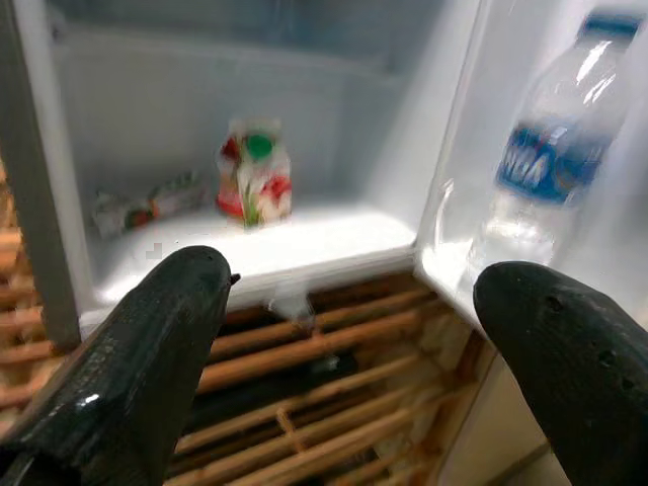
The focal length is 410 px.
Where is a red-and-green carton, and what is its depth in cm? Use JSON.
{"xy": [254, 172], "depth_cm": 44.5}
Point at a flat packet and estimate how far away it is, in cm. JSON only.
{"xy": [137, 207], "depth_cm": 42.9}
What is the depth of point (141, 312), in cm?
6.6
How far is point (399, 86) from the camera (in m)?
0.467
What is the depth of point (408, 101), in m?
0.460
